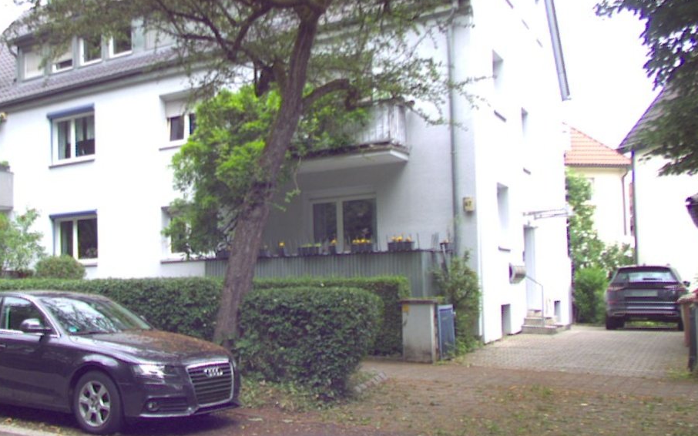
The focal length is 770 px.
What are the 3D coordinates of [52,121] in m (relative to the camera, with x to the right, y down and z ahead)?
(-8.53, -2.78, 21.31)

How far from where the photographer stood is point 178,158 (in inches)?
613

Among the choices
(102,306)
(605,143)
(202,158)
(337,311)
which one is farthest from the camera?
(605,143)

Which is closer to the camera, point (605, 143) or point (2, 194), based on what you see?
point (2, 194)

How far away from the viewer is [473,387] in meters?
10.5

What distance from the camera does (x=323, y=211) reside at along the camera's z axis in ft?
59.6

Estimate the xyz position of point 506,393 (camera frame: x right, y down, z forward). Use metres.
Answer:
(1.90, 2.11, 10.02)

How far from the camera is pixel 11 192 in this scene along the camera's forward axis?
2153 centimetres

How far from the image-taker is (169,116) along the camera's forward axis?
19738 mm

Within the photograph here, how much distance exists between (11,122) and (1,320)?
51.2 ft

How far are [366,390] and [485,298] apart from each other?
21.1ft

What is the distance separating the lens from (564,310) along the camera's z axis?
24209mm

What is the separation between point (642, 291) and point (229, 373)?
49.3ft

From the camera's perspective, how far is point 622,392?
10.1 metres

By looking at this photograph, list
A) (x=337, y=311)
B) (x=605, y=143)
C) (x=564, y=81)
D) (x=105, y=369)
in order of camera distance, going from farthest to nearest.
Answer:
(x=605, y=143)
(x=564, y=81)
(x=337, y=311)
(x=105, y=369)

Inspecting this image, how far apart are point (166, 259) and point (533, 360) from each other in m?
9.63

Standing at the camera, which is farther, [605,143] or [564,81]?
[605,143]

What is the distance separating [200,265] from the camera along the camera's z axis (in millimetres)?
18727

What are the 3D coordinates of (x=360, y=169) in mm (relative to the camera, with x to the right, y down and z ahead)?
(213, -1034, 17262)

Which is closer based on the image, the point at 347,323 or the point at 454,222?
the point at 347,323

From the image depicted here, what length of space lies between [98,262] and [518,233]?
10.8 m

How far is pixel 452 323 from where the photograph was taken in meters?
14.1

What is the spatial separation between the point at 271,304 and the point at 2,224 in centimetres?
1202
